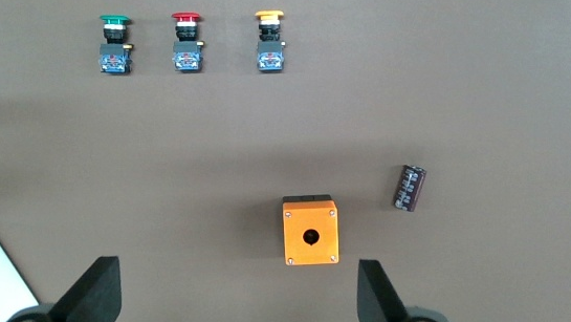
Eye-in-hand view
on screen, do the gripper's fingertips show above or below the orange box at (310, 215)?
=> The gripper's fingertips appear below the orange box at (310, 215) in the photo.
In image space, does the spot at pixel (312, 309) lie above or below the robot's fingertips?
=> In the picture, the spot at pixel (312, 309) is below the robot's fingertips.
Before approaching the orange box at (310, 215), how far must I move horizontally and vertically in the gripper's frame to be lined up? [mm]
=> Move the gripper 69 millimeters to the right and 108 millimeters down.
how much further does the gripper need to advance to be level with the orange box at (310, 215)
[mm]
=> 368 millimeters forward.
